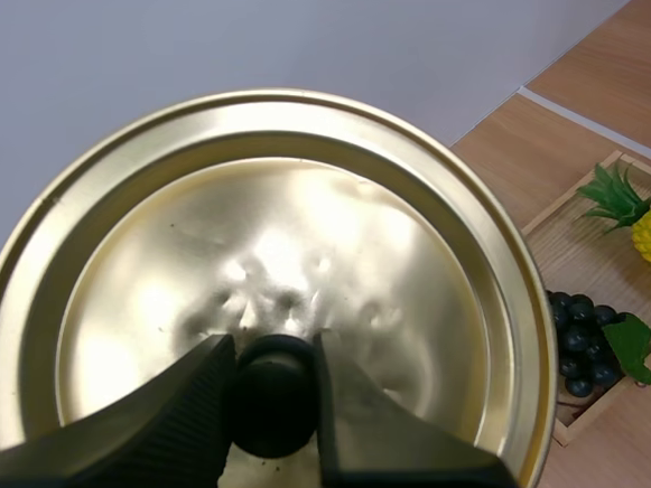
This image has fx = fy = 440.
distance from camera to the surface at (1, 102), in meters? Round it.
Approx. 0.24 m.
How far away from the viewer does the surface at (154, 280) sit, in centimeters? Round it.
Approx. 16 cm.
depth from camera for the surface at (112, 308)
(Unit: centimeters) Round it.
Approx. 16 cm.
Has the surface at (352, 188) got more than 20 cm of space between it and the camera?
No.
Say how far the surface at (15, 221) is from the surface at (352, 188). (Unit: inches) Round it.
Approx. 10 in.
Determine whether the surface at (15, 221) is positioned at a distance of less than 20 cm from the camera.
No.
